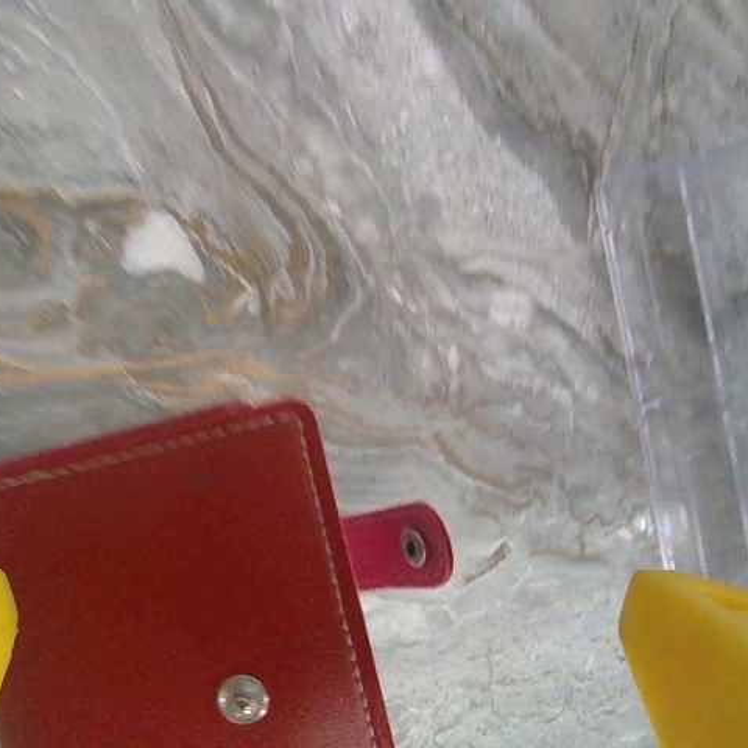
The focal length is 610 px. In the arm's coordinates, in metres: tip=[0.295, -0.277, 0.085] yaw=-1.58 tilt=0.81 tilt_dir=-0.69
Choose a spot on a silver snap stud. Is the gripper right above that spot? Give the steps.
Silver snap stud: at (243, 700)
Going straight down, the gripper lands at: (249, 582)
Gap right in the picture ≈ 0.001 m
Gap up in the picture ≈ -0.022 m
Picture right, in the arm's axes = (cos(yaw), sin(yaw)) = (cos(-1.58), sin(-1.58)) = (-0.009, -1.000)
Picture up, in the arm's axes = (-sin(yaw), cos(yaw)) = (1.000, -0.009)
Move = gap right × picture right + gap up × picture up = 0.001 × (-0.009, -1.000) + (-0.022) × (1.000, -0.009) = (-0.022, -0.001) m
Goal = tip + move = (0.295, -0.277) + (-0.022, -0.001) = (0.273, -0.278) m
Length of the move = √((-0.022)² + (-0.001)²) = 0.022 m
Lined up (within 0.02 m)? 0.022 ≥ 0.02, so no
